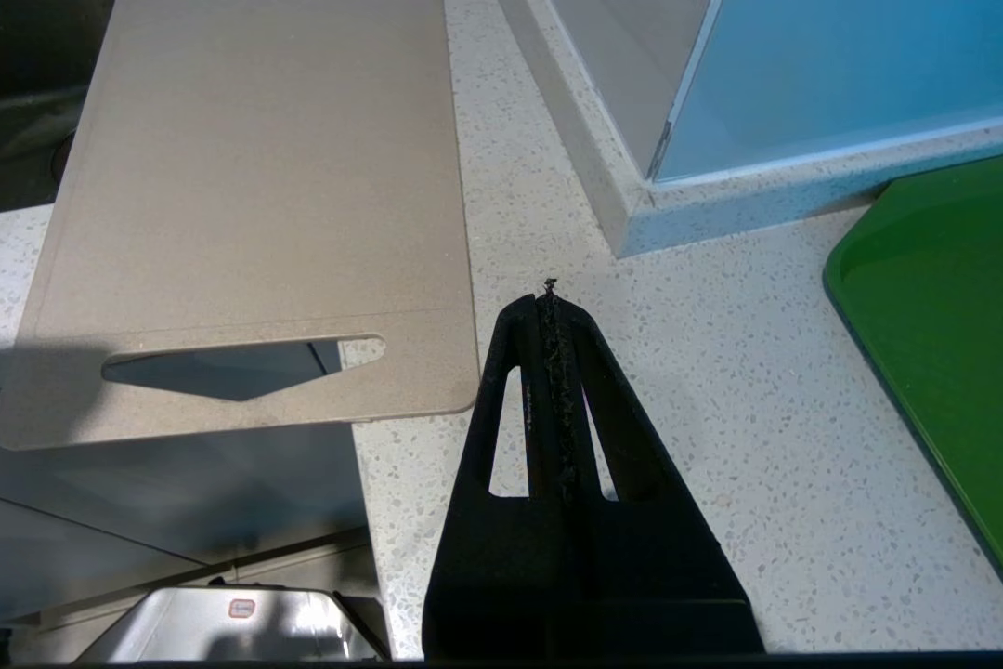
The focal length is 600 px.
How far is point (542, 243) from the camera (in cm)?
37.0
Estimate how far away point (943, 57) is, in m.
0.306
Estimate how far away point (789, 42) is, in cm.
27.0
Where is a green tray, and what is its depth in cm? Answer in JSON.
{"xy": [953, 266], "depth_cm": 37.2}
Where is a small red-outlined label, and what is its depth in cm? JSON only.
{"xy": [243, 605], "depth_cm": 83.2}
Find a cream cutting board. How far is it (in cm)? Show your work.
Location: (259, 215)
Edges: (49, 226), (460, 191)
Span in pixels = sqrt((460 - 49)^2 + (226 - 191)^2) = 412 px
True span: about 25.4 cm
Distance from the camera = focal length * true span / span in pixels = 600 * 25.4 / 412 = 37.0 cm
